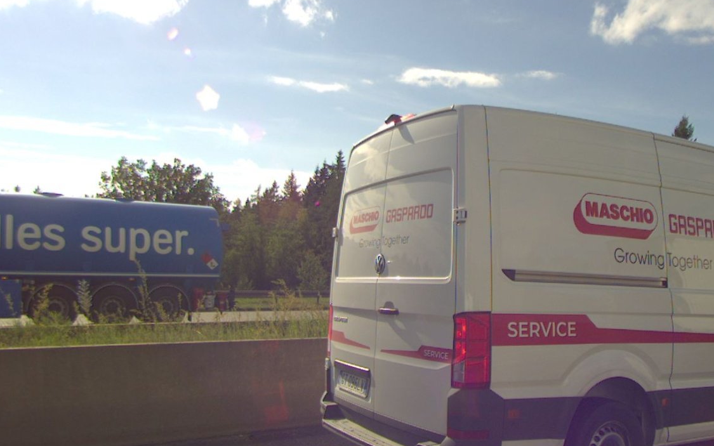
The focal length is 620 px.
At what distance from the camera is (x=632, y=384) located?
408 cm

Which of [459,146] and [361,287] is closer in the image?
[361,287]

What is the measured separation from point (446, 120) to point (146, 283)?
47.8 feet

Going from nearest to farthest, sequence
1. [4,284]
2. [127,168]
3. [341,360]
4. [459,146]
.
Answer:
1. [341,360]
2. [459,146]
3. [4,284]
4. [127,168]

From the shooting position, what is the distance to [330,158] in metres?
3.29

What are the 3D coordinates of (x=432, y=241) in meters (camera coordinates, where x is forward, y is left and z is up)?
(3.50, -0.43, -0.10)

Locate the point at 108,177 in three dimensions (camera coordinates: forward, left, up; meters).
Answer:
(66.40, 25.54, 4.39)

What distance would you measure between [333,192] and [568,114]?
1.89 metres

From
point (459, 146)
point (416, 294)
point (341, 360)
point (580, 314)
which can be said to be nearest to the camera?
point (341, 360)

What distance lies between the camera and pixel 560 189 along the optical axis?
13.3 ft

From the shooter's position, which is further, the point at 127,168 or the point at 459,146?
the point at 127,168

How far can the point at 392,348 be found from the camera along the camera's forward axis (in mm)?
3260

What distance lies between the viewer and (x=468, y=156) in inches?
146

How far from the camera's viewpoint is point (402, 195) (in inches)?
136

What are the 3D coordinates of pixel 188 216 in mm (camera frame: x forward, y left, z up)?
(17276, 4573, 144)

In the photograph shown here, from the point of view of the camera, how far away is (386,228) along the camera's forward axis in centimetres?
338

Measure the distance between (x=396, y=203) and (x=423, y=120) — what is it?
503 mm

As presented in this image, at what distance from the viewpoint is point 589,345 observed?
3921mm

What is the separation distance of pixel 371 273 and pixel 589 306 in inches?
62.7

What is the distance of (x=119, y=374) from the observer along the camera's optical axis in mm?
5678

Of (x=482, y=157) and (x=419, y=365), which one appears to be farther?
(x=482, y=157)

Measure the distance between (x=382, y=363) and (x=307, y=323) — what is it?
44cm

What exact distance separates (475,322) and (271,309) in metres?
1.16
